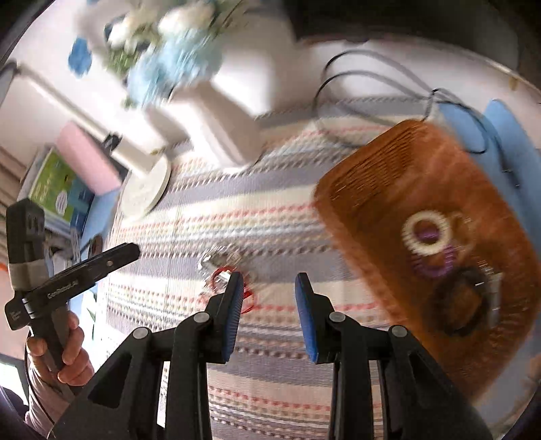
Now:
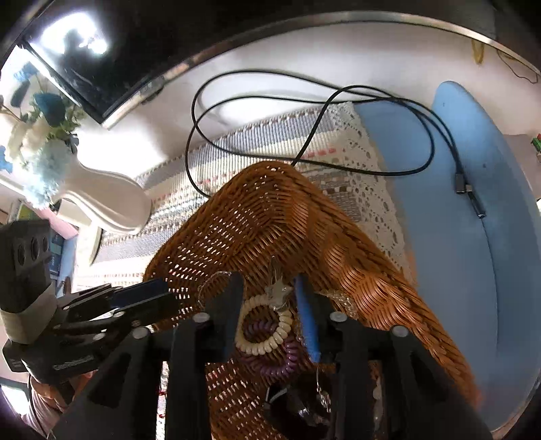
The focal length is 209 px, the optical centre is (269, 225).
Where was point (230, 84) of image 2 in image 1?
[361, 60]
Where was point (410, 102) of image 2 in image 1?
[469, 109]
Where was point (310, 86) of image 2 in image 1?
[409, 81]
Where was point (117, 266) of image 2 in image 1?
[201, 208]
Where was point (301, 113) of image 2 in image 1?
[403, 99]
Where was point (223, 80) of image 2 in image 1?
[357, 56]
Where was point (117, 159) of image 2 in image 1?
hidden
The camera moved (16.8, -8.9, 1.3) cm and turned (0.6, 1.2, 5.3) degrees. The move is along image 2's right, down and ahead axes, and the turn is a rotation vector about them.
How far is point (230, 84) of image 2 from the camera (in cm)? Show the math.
Same point in image 1: (361, 60)
Lens distortion: too large to triangulate
Estimated depth ~ 22.5 cm
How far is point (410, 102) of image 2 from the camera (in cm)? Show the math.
Same point in image 1: (469, 109)
Lens distortion: too large to triangulate
Estimated depth ~ 21.4 cm
